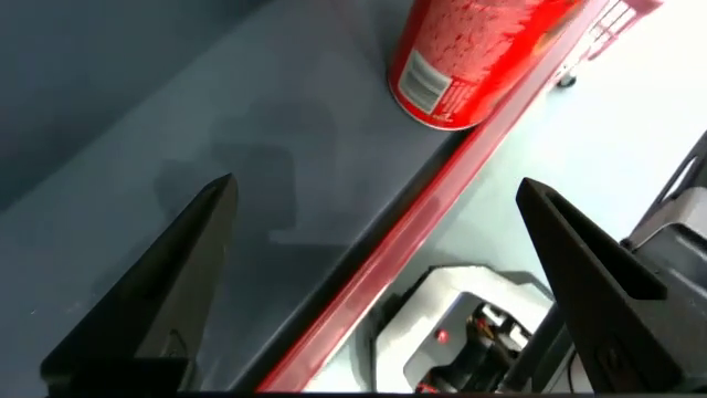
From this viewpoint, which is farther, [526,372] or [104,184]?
[526,372]

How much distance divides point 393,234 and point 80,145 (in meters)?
0.169

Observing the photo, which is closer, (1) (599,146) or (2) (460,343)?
(2) (460,343)

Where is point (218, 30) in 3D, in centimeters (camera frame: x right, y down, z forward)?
(-7.9, -10.4, 21.1)

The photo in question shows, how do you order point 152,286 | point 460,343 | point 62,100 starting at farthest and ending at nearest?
point 460,343, point 62,100, point 152,286

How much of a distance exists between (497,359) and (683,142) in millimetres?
1255

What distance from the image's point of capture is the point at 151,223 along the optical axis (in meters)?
0.178

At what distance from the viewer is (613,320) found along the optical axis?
0.082 meters

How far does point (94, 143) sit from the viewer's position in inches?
7.34

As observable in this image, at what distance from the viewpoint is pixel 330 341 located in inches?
7.32

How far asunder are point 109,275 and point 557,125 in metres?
1.544

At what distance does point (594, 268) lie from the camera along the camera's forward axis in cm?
8.8

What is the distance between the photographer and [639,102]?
146.1 centimetres

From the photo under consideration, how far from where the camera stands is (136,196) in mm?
181

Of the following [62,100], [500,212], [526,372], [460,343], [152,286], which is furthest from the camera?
[500,212]

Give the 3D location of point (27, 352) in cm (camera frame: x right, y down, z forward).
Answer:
(-14.2, 6.3, 15.8)

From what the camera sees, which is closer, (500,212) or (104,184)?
(104,184)

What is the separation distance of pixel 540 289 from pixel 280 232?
1.013 meters

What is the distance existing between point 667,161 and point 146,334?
6.106 feet

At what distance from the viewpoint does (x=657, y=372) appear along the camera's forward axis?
70 mm

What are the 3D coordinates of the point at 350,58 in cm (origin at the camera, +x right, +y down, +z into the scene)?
(-0.1, -8.9, 21.5)

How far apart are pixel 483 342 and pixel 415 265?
0.295 m

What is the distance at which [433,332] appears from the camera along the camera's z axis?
3.002 ft
